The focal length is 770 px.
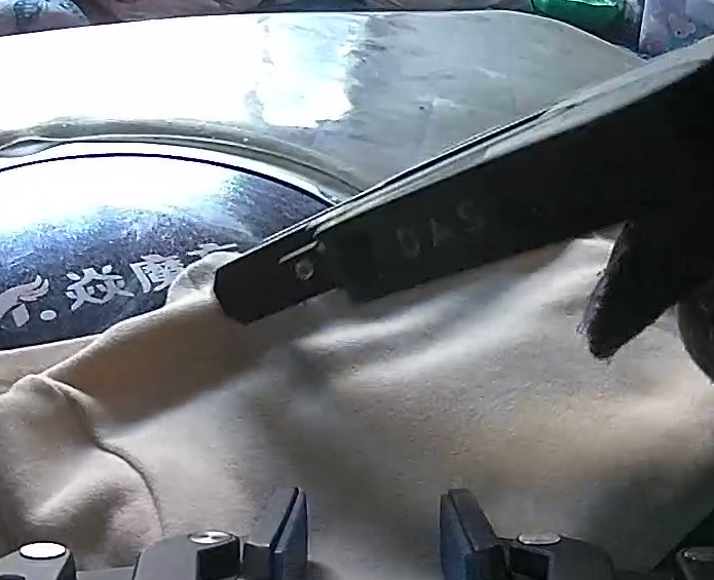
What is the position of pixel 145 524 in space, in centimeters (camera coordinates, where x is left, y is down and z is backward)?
(5.0, 5.4, -16.9)

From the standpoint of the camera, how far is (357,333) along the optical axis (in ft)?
0.80

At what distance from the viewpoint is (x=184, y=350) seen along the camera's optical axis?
21.5cm

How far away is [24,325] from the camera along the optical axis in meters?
0.25

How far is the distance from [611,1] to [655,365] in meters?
2.35

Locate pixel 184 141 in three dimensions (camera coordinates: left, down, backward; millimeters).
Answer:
(90, -78, -389)

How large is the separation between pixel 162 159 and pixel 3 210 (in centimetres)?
8.7

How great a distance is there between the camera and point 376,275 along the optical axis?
155mm

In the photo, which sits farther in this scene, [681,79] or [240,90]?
[240,90]

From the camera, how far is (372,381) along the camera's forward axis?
0.22m

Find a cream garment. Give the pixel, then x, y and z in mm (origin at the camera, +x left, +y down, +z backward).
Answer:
(370, 412), at (-4, 33, -208)

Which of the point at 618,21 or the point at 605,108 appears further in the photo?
the point at 618,21

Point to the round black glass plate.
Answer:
(82, 258)

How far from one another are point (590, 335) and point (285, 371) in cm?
8.7

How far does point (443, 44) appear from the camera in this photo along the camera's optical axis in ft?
2.05

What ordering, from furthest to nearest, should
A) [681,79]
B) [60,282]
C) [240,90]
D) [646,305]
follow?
[240,90], [60,282], [646,305], [681,79]

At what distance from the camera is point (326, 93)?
472 millimetres

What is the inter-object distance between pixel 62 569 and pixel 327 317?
0.17 m

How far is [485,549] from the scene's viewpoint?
10.6 centimetres
